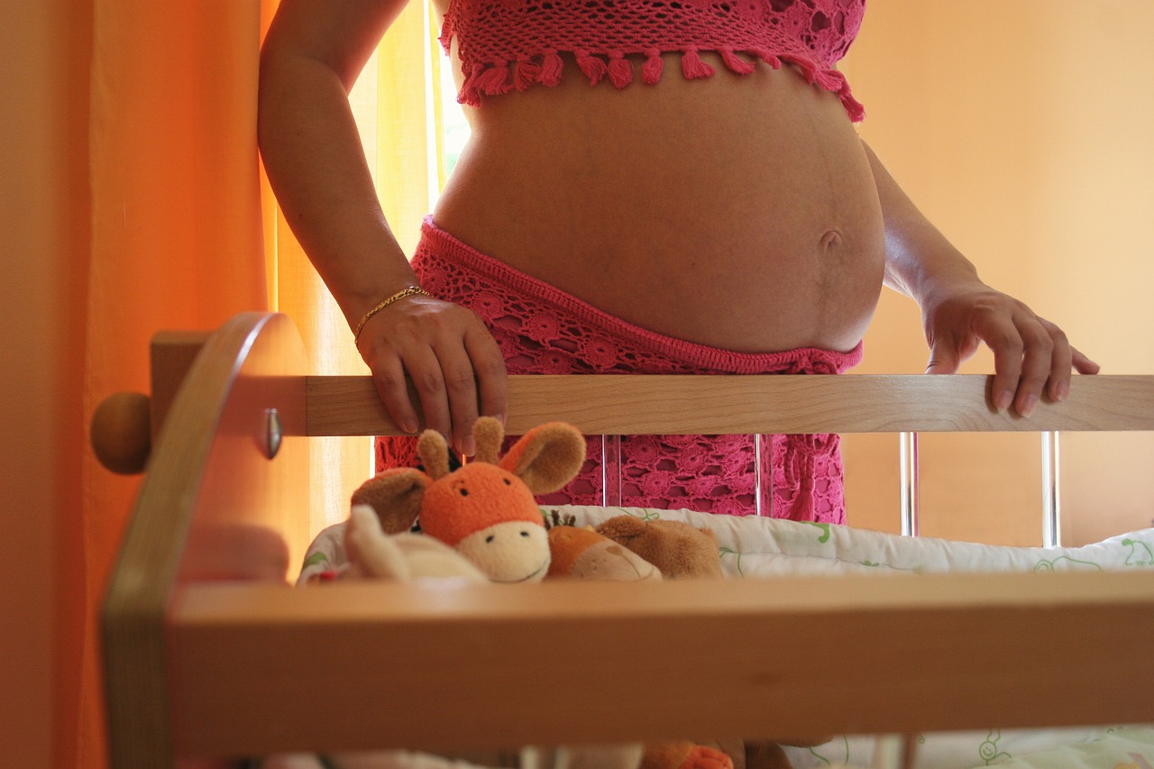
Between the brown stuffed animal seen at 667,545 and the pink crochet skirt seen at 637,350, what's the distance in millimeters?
240
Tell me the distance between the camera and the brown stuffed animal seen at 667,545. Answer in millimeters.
817
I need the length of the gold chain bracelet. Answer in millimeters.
57
